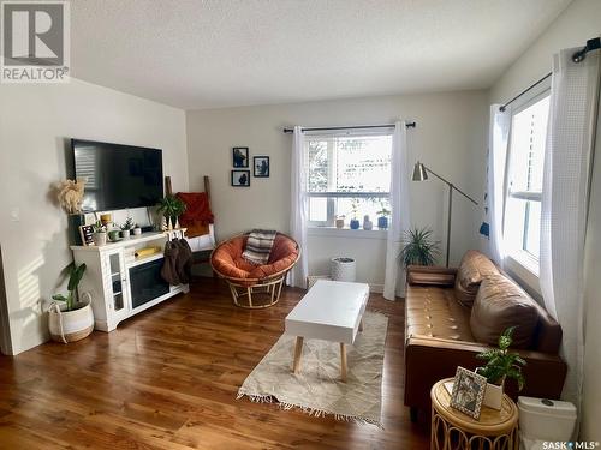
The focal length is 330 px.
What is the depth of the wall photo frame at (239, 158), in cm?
457.8
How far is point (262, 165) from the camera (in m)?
4.51
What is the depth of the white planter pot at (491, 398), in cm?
145.6
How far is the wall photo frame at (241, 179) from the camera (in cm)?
461.7
